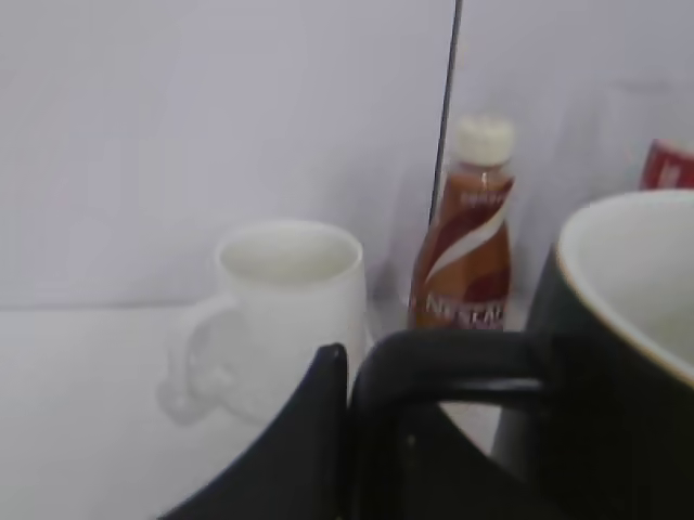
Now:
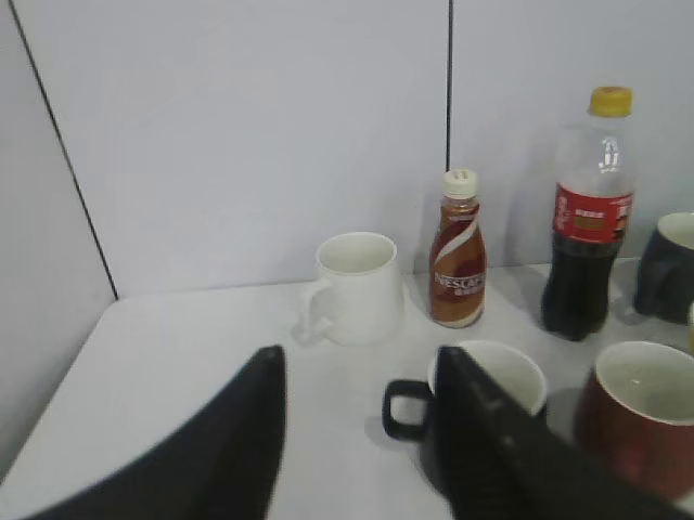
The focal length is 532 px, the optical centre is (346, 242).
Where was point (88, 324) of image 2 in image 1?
out of view
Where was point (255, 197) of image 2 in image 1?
[117, 149]
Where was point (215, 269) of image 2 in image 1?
[42, 272]
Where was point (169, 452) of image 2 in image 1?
on the gripper
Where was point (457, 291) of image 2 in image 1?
[463, 329]
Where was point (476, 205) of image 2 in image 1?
[509, 178]
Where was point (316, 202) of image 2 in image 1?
[225, 167]
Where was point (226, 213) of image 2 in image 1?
[62, 174]
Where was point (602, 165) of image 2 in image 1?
out of view
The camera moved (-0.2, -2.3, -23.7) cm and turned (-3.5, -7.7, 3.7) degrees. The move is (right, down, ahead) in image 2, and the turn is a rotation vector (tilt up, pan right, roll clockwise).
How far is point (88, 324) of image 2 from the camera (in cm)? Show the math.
Same point in image 1: out of view, so can't triangulate
Estimated depth: about 59.6 cm
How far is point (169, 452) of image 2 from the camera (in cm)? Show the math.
Same point in image 1: it moves with the camera, so can't triangulate
Estimated depth: about 7.6 cm
